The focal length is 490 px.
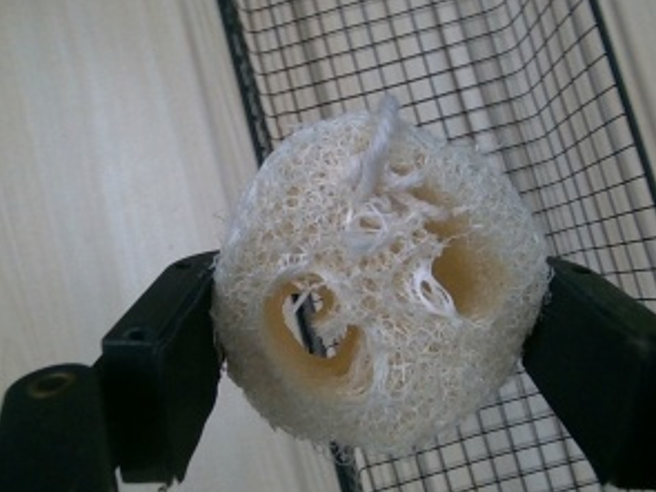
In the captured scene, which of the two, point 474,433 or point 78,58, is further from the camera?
point 78,58

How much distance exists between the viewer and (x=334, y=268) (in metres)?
0.072

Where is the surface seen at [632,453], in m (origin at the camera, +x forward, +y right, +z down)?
(0.067, 0.042, 0.029)

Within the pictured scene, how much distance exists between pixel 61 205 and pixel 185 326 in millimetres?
244

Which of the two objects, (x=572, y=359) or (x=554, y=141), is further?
(x=554, y=141)

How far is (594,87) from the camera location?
265 millimetres

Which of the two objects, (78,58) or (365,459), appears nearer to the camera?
(365,459)

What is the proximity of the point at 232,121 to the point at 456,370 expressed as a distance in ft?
0.759

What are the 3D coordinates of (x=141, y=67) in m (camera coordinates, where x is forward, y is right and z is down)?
(0.279, -0.108, -0.103)

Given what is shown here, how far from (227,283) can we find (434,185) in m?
0.035

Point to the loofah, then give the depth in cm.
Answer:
(379, 303), 7.2 cm

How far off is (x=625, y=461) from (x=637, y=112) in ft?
0.842

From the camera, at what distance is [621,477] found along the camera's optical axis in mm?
68

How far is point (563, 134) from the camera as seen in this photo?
0.867 ft

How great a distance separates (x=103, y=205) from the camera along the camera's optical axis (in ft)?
0.898

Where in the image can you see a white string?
(374, 148)

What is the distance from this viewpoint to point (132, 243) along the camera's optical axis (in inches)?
10.69

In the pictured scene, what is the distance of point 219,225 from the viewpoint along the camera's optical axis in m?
0.270

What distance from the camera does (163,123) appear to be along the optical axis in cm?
27.6
